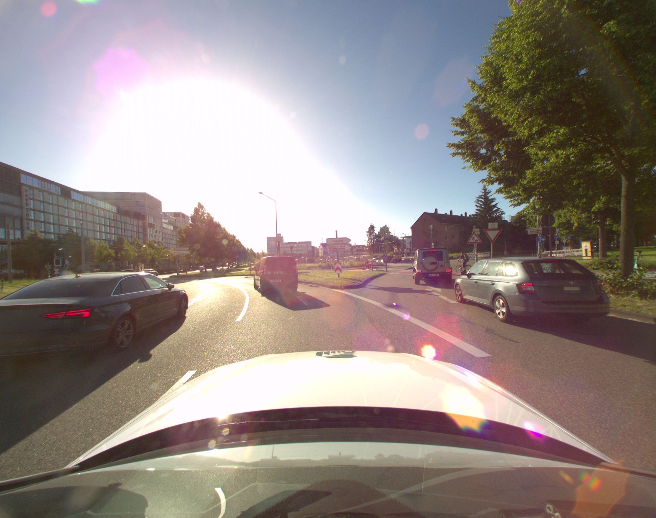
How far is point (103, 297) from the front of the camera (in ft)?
13.2

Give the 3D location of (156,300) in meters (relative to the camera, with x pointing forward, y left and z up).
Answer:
(5.47, 3.94, -0.94)

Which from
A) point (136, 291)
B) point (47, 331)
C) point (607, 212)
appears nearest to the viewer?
point (47, 331)

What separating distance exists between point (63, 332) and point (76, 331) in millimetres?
145

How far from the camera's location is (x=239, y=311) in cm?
735

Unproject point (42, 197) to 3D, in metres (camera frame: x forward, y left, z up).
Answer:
(70.70, 83.43, 16.93)

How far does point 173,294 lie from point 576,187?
627 inches

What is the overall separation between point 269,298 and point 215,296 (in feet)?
8.18

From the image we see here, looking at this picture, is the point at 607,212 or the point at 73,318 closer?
the point at 73,318

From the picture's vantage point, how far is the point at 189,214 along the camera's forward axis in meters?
50.7

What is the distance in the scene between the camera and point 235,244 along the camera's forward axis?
7212 cm

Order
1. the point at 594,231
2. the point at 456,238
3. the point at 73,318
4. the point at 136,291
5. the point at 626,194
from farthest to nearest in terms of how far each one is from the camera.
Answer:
the point at 456,238 → the point at 594,231 → the point at 626,194 → the point at 136,291 → the point at 73,318

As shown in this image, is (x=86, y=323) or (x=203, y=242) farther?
(x=203, y=242)

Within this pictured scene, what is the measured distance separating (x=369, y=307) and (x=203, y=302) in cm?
628

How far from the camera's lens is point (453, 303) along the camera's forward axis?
764 cm

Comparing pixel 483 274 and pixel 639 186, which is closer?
pixel 483 274

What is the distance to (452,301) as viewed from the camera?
7.89m

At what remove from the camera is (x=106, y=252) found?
5677cm

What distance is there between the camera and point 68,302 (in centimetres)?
357

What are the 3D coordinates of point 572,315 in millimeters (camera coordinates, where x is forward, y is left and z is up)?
(5303, -5180, -1235)

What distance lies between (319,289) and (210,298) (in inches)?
194

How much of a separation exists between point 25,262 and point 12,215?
72.3 feet

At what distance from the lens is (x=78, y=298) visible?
12.2 feet
